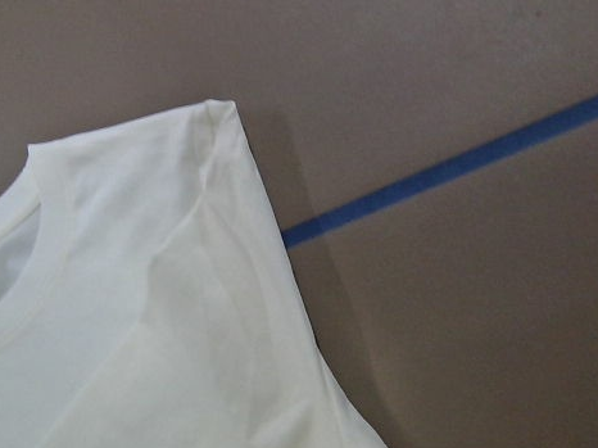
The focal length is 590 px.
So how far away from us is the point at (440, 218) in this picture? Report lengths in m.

Approx. 0.299 meters

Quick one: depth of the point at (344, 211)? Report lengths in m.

Approx. 0.315 meters

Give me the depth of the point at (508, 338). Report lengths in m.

Approx. 0.282 meters

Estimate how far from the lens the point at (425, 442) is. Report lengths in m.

Approx. 0.288 meters

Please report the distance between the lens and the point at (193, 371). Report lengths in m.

Approx. 0.318 meters

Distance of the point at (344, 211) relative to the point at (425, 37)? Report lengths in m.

Approx. 0.097 meters

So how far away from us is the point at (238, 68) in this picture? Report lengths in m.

Approx. 0.348 meters

